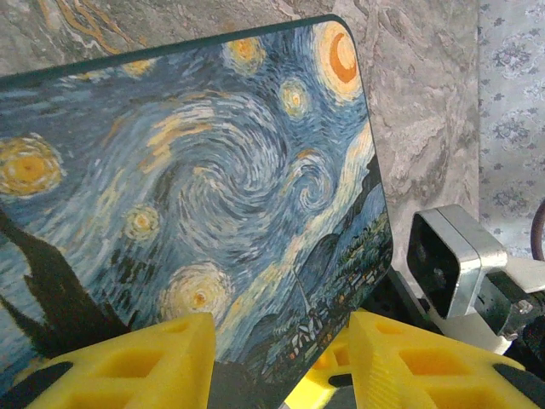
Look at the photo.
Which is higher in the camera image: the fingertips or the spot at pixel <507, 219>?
The spot at pixel <507, 219> is higher in the camera image.

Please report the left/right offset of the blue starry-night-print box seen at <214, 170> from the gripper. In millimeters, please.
It comes to 20 mm left.

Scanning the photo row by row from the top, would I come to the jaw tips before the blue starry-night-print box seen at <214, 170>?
No.

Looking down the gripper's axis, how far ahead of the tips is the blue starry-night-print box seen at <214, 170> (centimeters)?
About 2.5 cm along the axis.

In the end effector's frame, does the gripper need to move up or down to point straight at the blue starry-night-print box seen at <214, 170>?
The gripper should go up.

